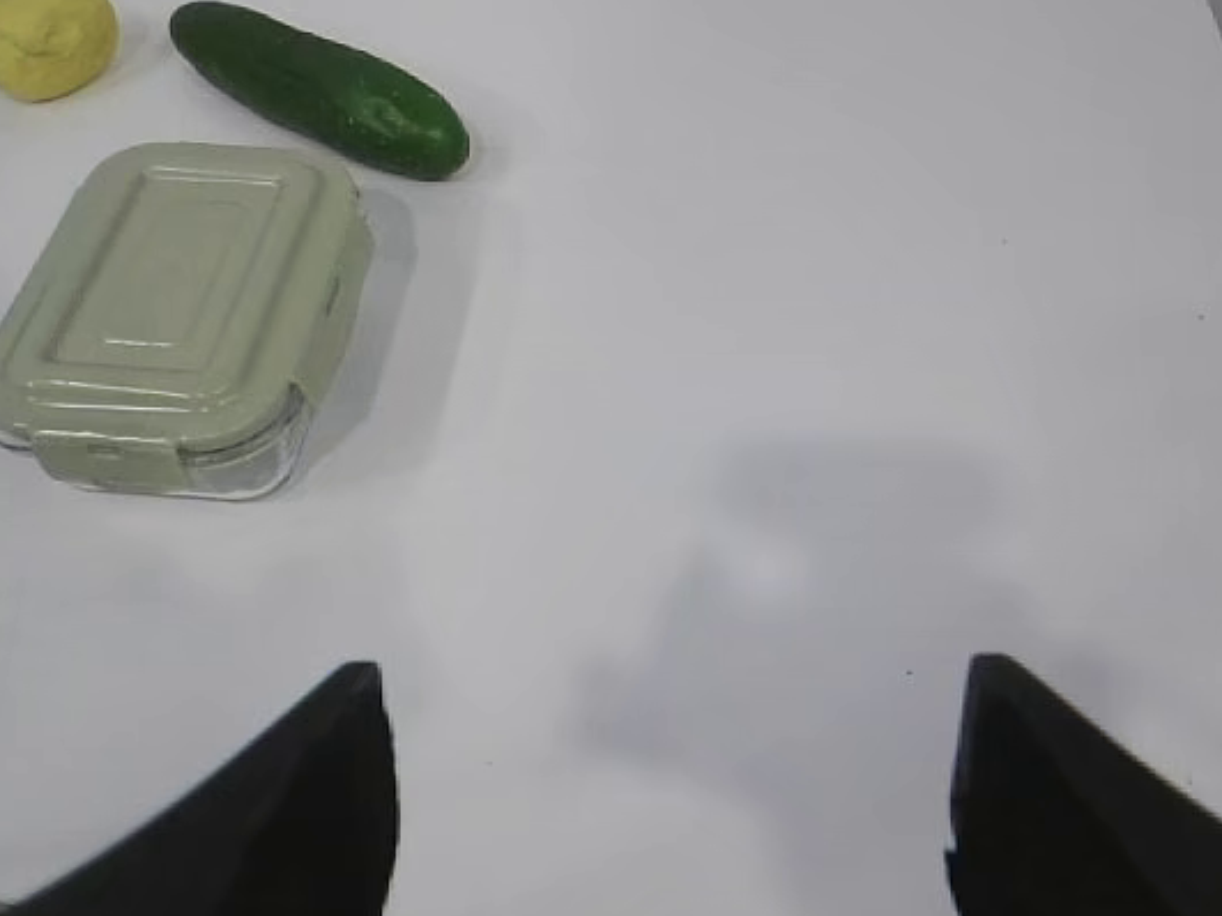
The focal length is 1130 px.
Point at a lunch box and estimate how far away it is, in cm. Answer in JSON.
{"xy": [166, 311], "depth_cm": 38.0}
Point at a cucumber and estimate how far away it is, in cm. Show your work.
Location: (321, 86)
Edge pixels: (297, 135), (340, 45)
Apparent span = sqrt((340 - 297)^2 + (135 - 45)^2) = 100 px
Actual span: about 4.4 cm
Distance = focal length * actual span / apparent span = 1130 * 4.4 / 100 = 49.7 cm
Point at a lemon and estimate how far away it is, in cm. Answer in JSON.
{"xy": [44, 40], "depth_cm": 51.5}
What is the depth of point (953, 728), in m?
0.368
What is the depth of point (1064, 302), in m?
0.478
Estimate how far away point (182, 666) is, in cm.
37.3
